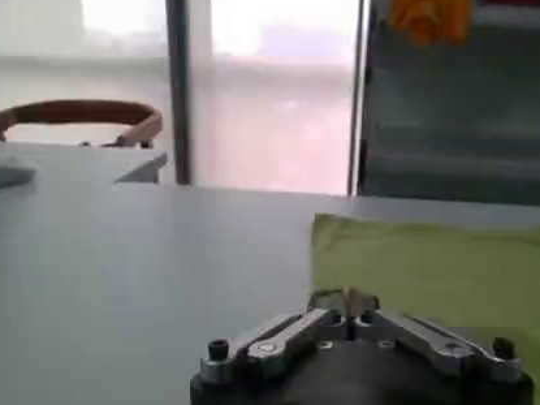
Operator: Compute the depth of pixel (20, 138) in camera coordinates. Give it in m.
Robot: 1.72 meters
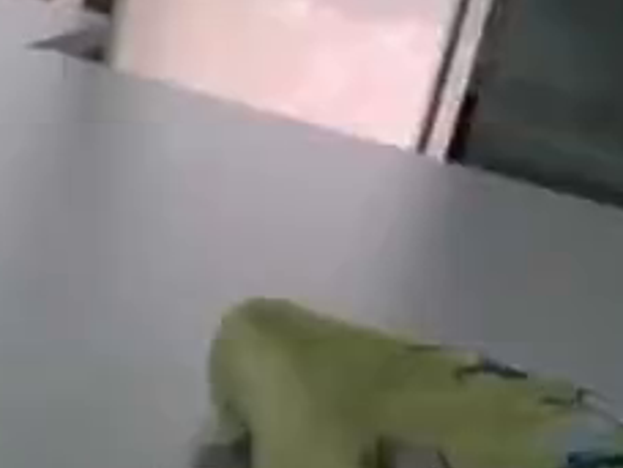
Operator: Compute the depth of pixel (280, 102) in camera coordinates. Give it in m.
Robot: 1.78 meters
